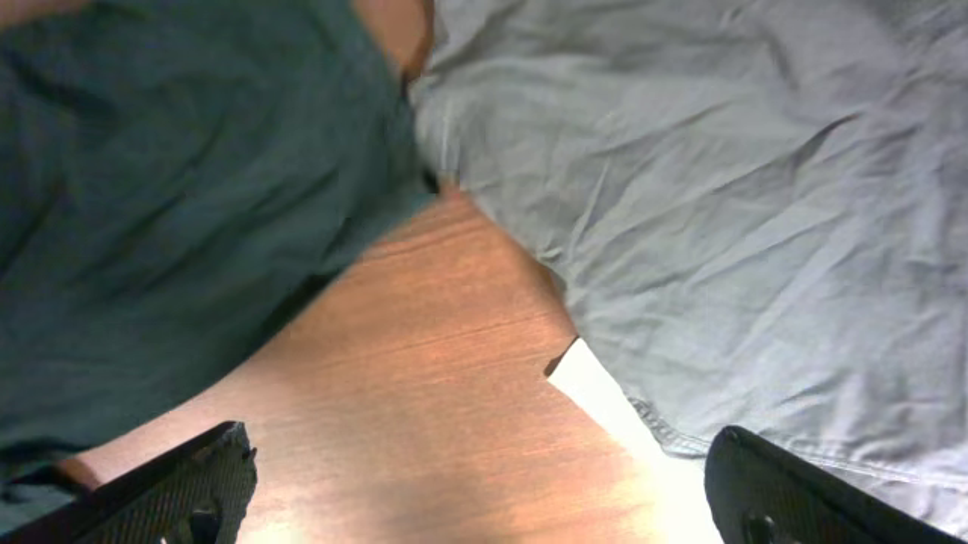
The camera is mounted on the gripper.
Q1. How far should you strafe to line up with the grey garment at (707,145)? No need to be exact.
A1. 135 mm to the right

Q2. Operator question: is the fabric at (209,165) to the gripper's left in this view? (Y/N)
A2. Y

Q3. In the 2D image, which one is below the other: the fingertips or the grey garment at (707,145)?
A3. the fingertips

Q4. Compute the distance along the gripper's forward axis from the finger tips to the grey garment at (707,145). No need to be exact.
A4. about 228 mm

